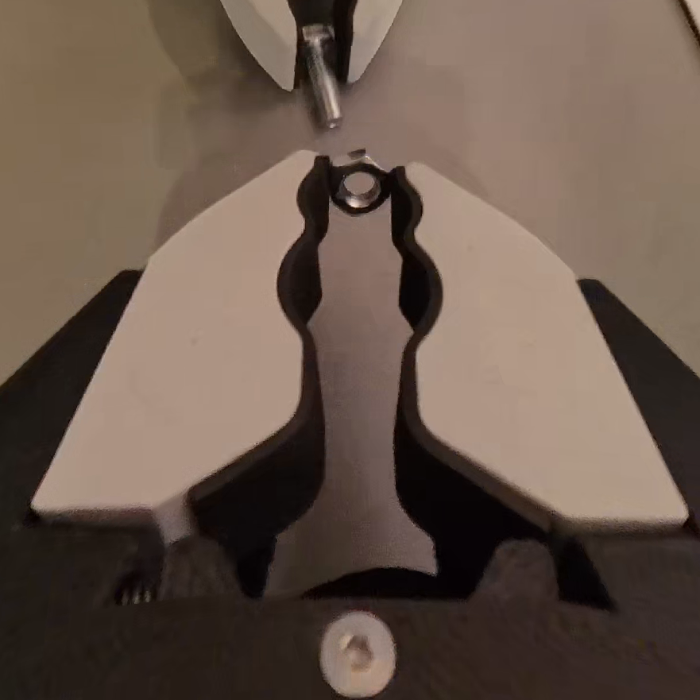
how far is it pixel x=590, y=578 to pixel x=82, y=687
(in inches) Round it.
Estimated: 2 inches.

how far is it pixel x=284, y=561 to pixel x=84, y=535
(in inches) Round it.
Estimated: 4 inches.

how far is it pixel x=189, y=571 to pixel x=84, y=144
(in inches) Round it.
Estimated: 6 inches.

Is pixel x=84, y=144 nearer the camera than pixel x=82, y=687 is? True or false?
False.

